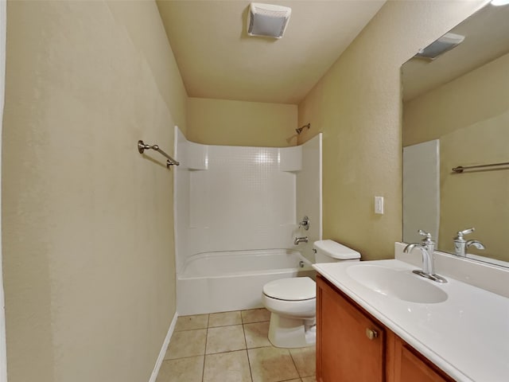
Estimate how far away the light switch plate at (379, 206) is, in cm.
135.7
